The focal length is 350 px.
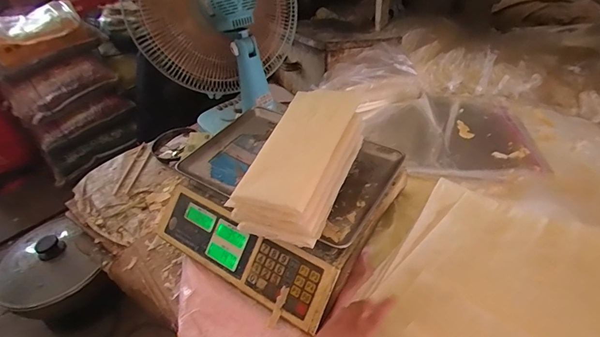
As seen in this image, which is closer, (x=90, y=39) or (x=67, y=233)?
(x=67, y=233)

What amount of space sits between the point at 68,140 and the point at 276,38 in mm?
1153

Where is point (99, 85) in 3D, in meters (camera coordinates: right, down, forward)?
(-0.893, -0.373, 1.574)

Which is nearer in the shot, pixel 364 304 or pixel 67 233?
pixel 364 304

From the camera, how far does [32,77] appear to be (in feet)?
4.780

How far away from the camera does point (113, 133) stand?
1.668 m

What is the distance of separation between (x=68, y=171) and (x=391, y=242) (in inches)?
62.46

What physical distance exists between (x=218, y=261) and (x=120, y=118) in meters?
1.355

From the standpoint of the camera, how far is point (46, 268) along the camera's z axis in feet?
3.369

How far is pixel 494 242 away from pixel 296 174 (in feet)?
1.168

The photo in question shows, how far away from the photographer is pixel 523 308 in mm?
489

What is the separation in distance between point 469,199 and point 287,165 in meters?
0.363

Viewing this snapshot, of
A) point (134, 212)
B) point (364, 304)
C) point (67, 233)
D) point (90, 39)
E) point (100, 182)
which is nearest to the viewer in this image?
point (364, 304)

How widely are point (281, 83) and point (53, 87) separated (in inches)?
39.04

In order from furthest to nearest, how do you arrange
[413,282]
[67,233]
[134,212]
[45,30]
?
[45,30] > [67,233] > [134,212] > [413,282]

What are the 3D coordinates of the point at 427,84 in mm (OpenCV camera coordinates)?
(370, -245, 1027)

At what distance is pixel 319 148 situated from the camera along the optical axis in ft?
1.682

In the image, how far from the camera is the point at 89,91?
5.083 ft

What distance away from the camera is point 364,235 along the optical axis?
0.535 m

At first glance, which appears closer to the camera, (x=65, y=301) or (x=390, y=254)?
(x=390, y=254)

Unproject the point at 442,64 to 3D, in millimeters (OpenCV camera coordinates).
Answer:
(411, -299, 1012)

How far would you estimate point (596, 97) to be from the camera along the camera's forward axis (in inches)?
32.48

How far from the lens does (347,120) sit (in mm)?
553
